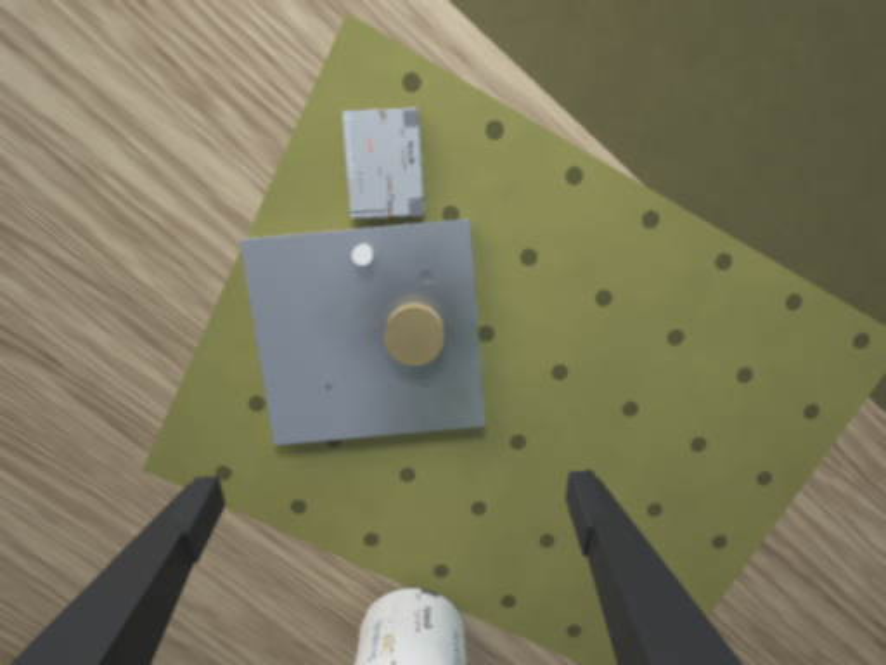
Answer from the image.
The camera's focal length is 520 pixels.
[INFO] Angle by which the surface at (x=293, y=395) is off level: 0 degrees
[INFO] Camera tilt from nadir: 12 degrees
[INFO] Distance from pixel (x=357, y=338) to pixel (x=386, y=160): 3.8 inches
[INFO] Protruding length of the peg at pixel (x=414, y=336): 0.5 inches
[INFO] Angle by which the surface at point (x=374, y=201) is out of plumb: 90 degrees
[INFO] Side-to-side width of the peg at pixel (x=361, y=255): 0.4 inches
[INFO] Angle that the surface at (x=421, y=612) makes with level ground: 90 degrees
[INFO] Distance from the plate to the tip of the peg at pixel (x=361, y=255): 0.4 inches
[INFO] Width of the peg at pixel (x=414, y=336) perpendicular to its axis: 1.2 inches
